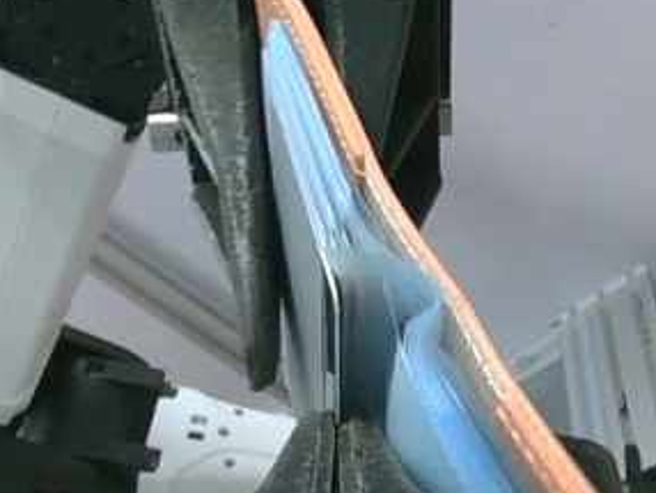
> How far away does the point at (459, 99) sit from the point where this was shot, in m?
0.659 metres
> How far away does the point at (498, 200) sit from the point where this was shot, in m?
0.711 metres
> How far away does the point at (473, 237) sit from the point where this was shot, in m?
0.740 metres
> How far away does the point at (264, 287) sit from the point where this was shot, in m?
0.175 metres
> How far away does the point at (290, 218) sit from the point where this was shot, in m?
0.159 metres
